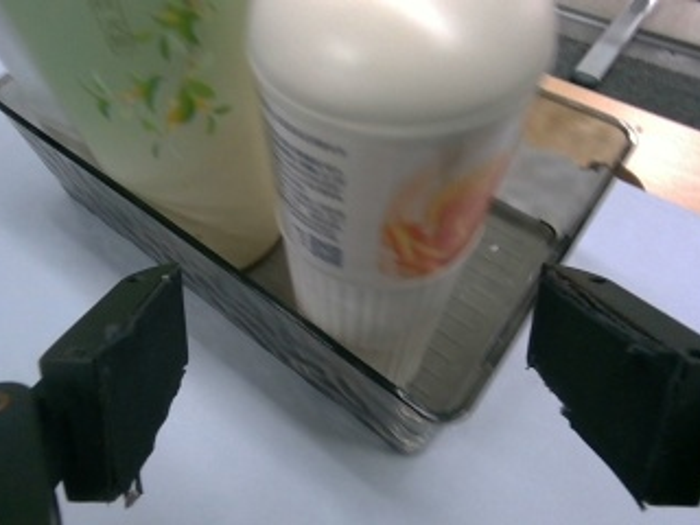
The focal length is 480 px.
Q1. If you measured from the camera, would the tray wall near (x=292, y=333) or the cream bottle near (x=401, y=165) be closer?
[a] the tray wall
[b] the cream bottle
A1. b

Q2. The tray wall near (x=292, y=333) to the spot at (x=462, y=335), how far?
[a] 32.7 cm
[b] 9.9 cm
[c] 17.9 cm
A2. b

Q3. how much behind the spot at (x=677, y=414) is the spot at (x=154, y=31)
[a] 13.2 cm
[b] 3.0 cm
[c] 6.3 cm
[d] 27.8 cm
A3. c

Q4. Say which is nearer to the lens: the spot at (x=110, y=187) or the spot at (x=539, y=211).
[a] the spot at (x=539, y=211)
[b] the spot at (x=110, y=187)
A4. b

Q5. in the picture how much farther away the spot at (x=462, y=335) is than the spot at (x=195, y=252)
[a] 1.4 cm
[b] 6.0 cm
[c] 2.9 cm
[d] 12.4 cm
A5. b

Q6. Estimate depth: the spot at (x=655, y=278).
[a] 7.7 cm
[b] 4.2 cm
[c] 14.0 cm
[d] 25.4 cm
A6. d

Q7. Give me the direct distance from the spot at (x=110, y=187) to the cream bottle near (x=401, y=165).
[a] 15.4 cm
[b] 4.7 cm
[c] 8.5 cm
[d] 2.6 cm
A7. a

